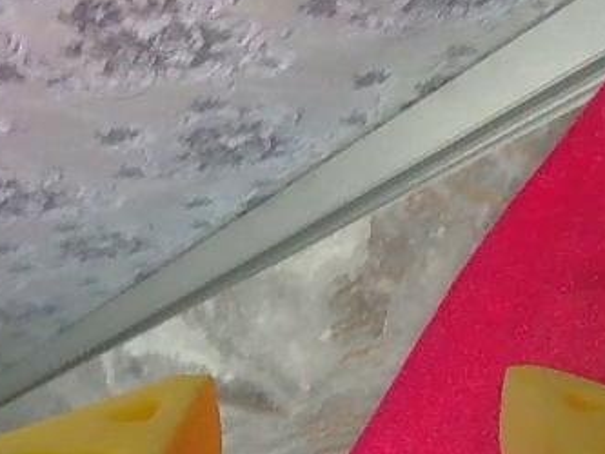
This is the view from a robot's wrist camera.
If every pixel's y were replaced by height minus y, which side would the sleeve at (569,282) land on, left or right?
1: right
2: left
1
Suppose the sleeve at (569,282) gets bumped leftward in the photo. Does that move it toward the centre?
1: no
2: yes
2
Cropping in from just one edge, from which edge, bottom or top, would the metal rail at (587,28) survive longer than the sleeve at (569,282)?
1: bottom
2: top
1
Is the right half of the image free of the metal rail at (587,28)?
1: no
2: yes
1
